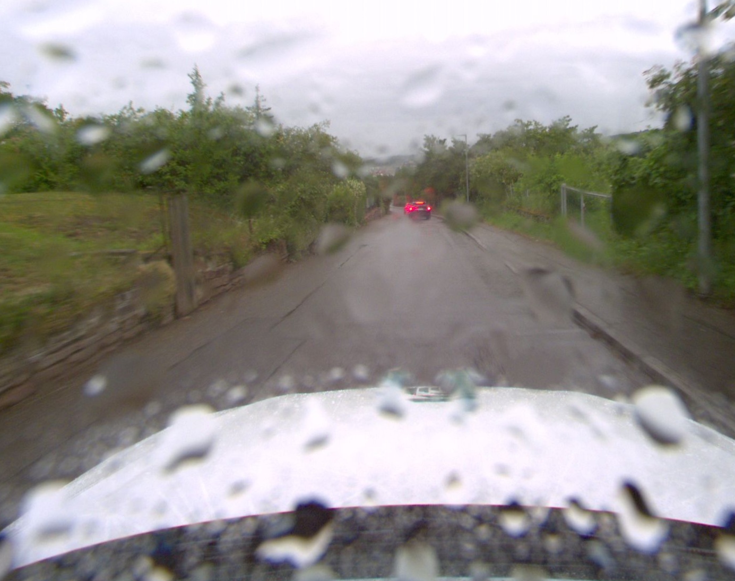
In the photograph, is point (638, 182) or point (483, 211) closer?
point (638, 182)

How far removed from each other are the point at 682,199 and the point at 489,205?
72.3 feet

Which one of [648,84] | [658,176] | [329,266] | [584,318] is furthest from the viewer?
[329,266]

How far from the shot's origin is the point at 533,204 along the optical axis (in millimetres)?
20563

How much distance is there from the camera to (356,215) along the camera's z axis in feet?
86.8

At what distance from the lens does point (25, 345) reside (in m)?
4.55

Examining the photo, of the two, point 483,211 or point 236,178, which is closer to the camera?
point 236,178

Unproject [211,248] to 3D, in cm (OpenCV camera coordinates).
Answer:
(-239, -71, 836)

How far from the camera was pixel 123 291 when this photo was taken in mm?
6047

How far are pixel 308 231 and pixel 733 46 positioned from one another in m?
10.3

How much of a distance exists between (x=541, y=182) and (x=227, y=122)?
10.1m

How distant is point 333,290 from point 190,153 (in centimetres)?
693

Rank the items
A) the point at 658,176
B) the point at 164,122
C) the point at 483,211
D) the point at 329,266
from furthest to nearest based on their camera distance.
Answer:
1. the point at 483,211
2. the point at 164,122
3. the point at 329,266
4. the point at 658,176

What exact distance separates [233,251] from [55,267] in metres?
2.94

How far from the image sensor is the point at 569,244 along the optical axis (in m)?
13.2

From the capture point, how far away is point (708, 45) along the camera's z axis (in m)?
5.42

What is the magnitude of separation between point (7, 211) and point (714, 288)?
11405 mm

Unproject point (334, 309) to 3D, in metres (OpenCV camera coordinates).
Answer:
(-0.43, 0.22, 7.43)

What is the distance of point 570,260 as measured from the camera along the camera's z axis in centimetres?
1117

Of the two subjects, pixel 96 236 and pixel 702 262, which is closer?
pixel 702 262

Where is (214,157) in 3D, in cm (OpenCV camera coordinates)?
(-401, -352, 1377)

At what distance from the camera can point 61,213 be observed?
9.99 m

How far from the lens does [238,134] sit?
51.0 ft
